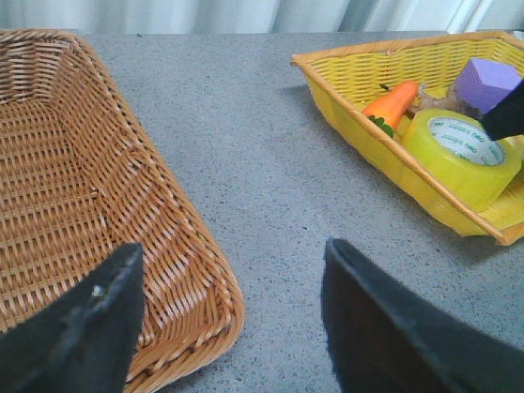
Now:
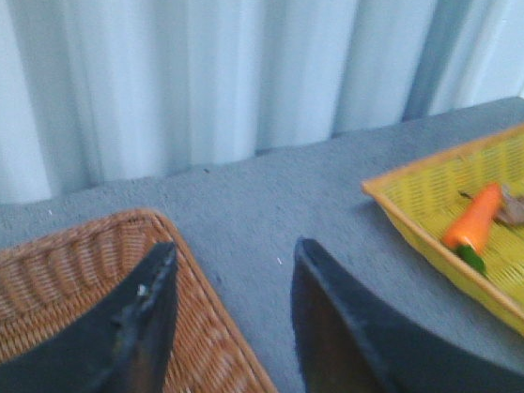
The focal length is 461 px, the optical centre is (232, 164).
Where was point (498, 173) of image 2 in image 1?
[417, 76]
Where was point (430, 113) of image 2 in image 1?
[365, 30]
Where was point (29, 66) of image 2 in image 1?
out of view
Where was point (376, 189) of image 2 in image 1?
[305, 62]
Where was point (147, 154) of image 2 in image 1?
[76, 3]
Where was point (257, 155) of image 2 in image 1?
[195, 33]
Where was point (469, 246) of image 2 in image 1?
[383, 119]
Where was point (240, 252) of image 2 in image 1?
[165, 106]
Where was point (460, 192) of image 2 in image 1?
[381, 85]
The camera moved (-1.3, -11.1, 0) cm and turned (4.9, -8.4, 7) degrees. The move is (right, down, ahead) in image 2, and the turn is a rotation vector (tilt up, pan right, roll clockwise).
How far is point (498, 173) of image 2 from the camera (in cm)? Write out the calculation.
Match in image 1: (417, 76)
Lens distortion: small
Without the rotation = (417, 76) rotated by (-4.9, 8.4, -7) degrees = (486, 84)
Parallax in y = 84 − 173 = -89 px
Pixels from centre = 84 − 164 = -80 px
Depth = (focal length × move down − pixels from centre × move ahead) ÷ parallax = (461 × (-11.1) − (-80) × 0) ÷ (-89) = (-5117.1 − 0) ÷ (-89) = -5117.1 ÷ (-89) = 57.5 cm
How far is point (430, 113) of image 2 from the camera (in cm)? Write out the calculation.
Match in image 1: (365, 30)
Lens distortion: small
Without the rotation = (365, 30) rotated by (-4.9, 8.4, -7) degrees = (422, 46)
Parallax in y = 46 − 113 = -67 px
Pixels from centre = 46 − 164 = -118 px
Depth = (focal length × move down − pixels from centre × move ahead) ÷ parallax = (461 × (-11.1) − (-118) × 0) ÷ (-67) = (-5117.1 − 0) ÷ (-67) = -5117.1 ÷ (-67) = 76.4 cm
